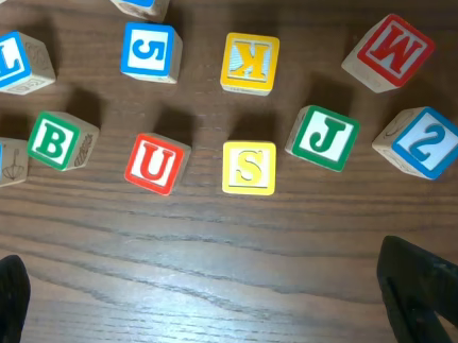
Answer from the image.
If the green-topped cube @ (324, 133) were slid straight up to the top edge of the photo, would it still be in the right half? Yes.
Which way in the image should the green-topped cube @ (324, 133) be dragged so it ends up nearer the yellow cube @ (249, 173), right or left? Left.
